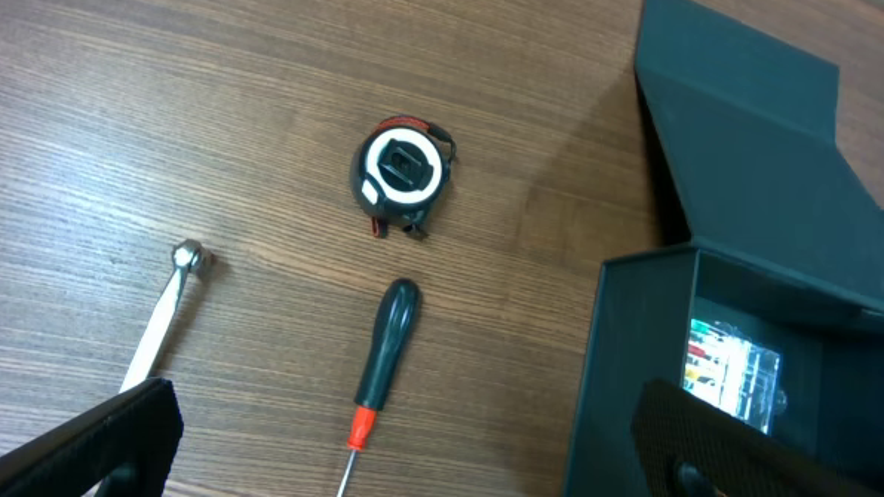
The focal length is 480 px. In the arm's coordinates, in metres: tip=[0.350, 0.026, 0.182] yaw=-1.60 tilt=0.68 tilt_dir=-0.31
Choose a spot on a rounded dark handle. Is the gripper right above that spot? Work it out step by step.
Rounded dark handle: at (398, 312)
Spot straight below the gripper: (334, 351)
Offset right in the image ≈ 0.034 m
Offset up in the image ≈ 0.023 m
Image right, in the arm's axes = (cos(yaw), sin(yaw)) = (cos(-1.60), sin(-1.60)) = (-0.029, -1.000)
Image up, in the arm's axes = (-sin(yaw), cos(yaw)) = (1.000, -0.029)
Move = offset right × image right + offset up × image up = 0.034 × (-0.029, -1.000) + 0.023 × (1.000, -0.029) = (0.022, -0.035) m
Target = tip + move = (0.350, 0.026) + (0.022, -0.035) = (0.372, -0.009) m
Distance to move = √(0.022² + (-0.035)²) = 0.041 m
Lined up (within 0.02 m)? 0.041 ≥ 0.02, so no
